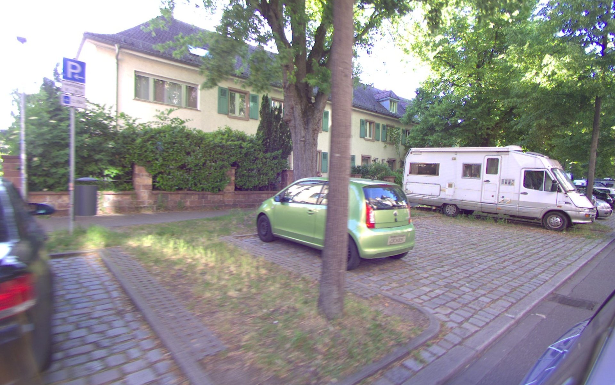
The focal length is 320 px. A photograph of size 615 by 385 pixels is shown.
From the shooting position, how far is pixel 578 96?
1273cm

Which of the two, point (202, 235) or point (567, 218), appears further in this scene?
point (567, 218)

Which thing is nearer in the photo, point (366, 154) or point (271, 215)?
point (271, 215)

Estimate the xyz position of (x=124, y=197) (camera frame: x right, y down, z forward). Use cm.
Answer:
(-583, 27, 1036)

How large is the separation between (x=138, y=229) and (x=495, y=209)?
487 inches

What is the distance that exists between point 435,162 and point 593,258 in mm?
8860

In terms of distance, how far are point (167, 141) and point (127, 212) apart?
8.77ft

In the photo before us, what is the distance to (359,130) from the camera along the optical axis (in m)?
24.1

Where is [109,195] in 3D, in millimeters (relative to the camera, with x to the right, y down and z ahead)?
(-6155, 199, 10066)

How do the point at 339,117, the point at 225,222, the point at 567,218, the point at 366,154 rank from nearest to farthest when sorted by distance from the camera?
the point at 339,117 < the point at 225,222 < the point at 567,218 < the point at 366,154

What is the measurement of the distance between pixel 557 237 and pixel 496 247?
3366 millimetres

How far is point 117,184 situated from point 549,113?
17.0 m

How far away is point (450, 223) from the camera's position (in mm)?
11151

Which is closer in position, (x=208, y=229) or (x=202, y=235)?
(x=202, y=235)

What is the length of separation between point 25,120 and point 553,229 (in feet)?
53.9

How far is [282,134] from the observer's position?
14185mm

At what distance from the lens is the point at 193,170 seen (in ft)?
38.6

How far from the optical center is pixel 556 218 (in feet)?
36.3

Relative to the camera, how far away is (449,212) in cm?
1415

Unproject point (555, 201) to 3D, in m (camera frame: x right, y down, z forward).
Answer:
(8.74, 0.41, 11.02)

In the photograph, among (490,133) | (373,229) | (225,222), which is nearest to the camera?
(373,229)

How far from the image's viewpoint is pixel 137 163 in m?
10.6

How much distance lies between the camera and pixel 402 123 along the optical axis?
27752 millimetres
